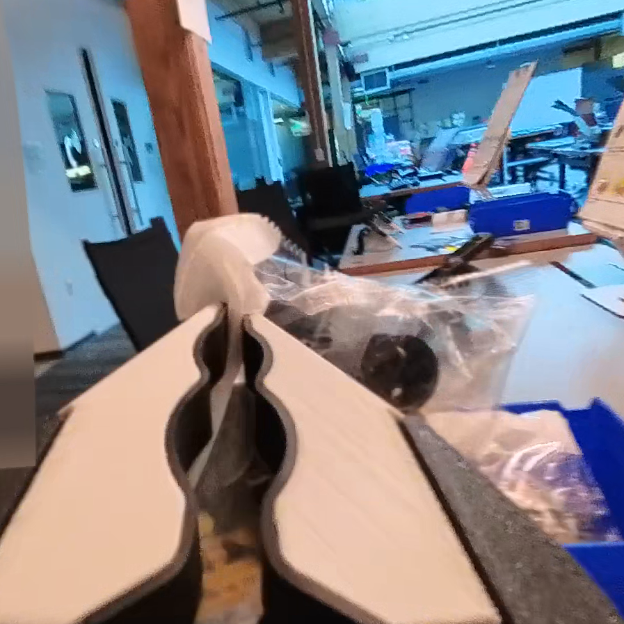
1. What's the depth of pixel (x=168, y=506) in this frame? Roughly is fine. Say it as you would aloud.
Seven centimetres
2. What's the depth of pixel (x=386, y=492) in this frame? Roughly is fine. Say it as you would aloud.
Eight centimetres
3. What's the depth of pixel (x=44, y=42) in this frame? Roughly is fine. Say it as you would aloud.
Four hundred fifty centimetres
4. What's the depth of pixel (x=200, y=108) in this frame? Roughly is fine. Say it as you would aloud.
One hundred seventy-four centimetres
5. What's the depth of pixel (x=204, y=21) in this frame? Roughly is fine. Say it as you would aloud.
One hundred eighty-five centimetres
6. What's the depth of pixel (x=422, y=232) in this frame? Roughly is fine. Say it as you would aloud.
Two hundred forty-one centimetres
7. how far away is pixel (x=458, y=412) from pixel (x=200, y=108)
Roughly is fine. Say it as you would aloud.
One hundred seventy-three centimetres
